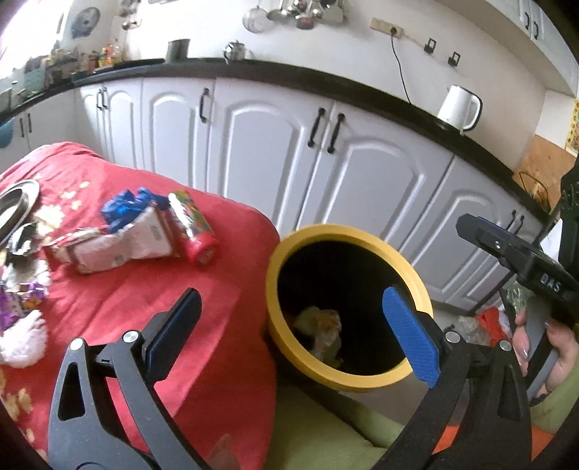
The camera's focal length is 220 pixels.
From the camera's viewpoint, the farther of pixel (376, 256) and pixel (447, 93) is pixel (447, 93).
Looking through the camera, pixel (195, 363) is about 5.2 inches away.
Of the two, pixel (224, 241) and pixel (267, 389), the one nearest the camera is pixel (267, 389).
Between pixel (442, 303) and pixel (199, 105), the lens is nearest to pixel (199, 105).
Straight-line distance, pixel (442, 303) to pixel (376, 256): 31.8 inches.
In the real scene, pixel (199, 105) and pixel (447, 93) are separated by 45.1 inches, point to point.
